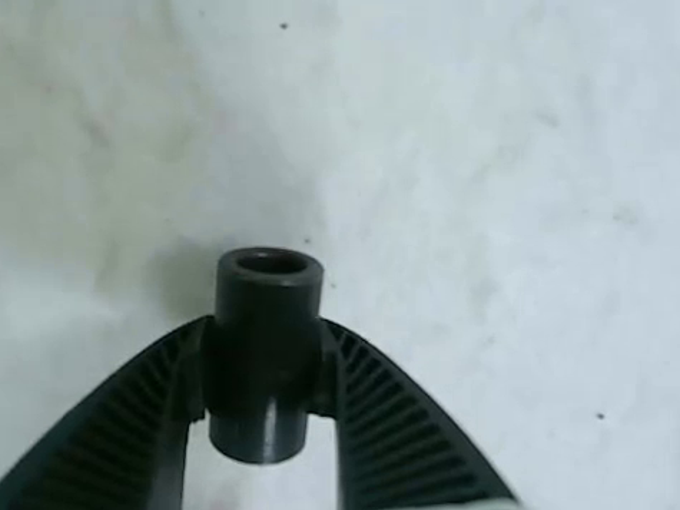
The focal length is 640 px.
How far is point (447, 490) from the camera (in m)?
0.084
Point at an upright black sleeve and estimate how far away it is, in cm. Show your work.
Pixel: (265, 348)
Edge pixels: (269, 248), (269, 463)
Apparent size = 463 - 248 = 215 px
Physical size ≈ 3.9 cm
Distance from the camera = focal length · physical size / apparent size = 640 · 3.9 / 215 = 11.6 cm
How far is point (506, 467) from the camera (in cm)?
14.7
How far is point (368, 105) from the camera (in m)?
0.119
